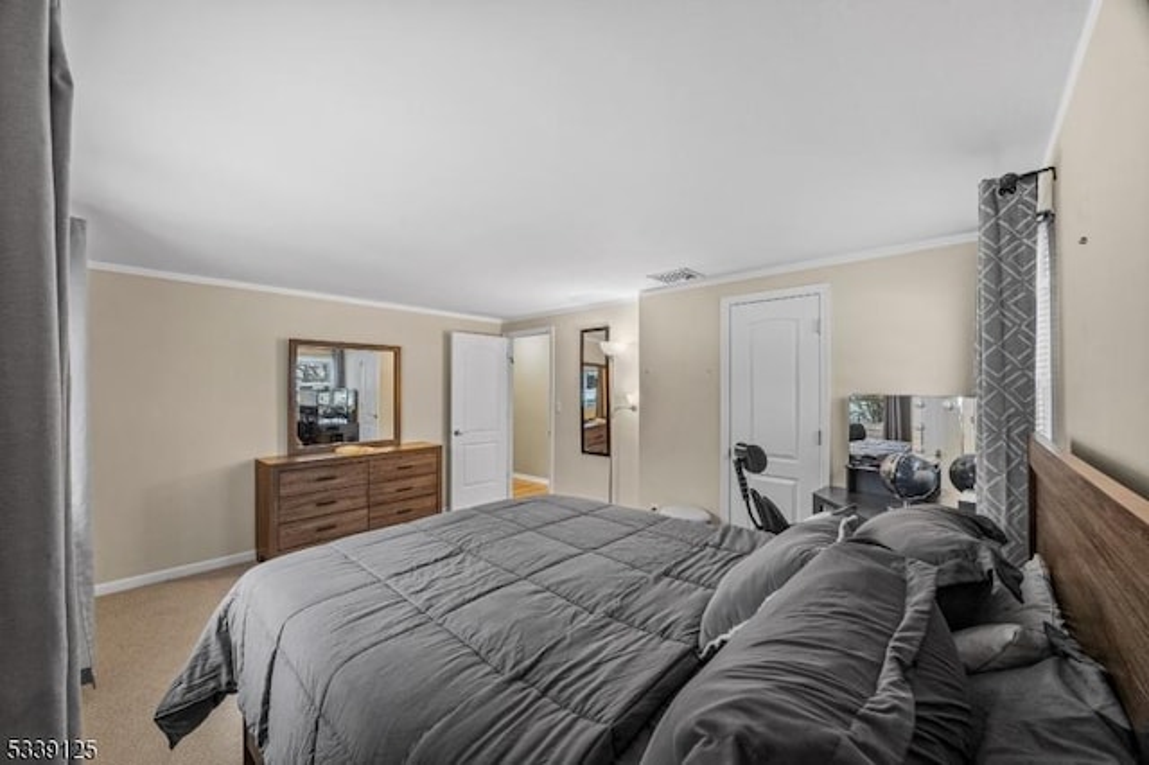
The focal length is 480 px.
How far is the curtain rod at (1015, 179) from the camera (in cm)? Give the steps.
Opposite edges: (997, 185), (1056, 174)
Physical size: about 22.3 cm
Size in pixels = sqrt((1056 - 997)^2 + (185 - 174)^2) = 60 px
Depth = focal length * physical size / size in pixels = 480 * 22.3 / 60 = 178.4 cm
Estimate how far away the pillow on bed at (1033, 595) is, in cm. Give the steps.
Opposite edges: (985, 618), (1063, 619)
Physical size: about 19.3 cm
Size in pixels = sqrt((1063 - 985)^2 + (619 - 618)^2) = 78 px
Depth = focal length * physical size / size in pixels = 480 * 19.3 / 78 = 118.8 cm
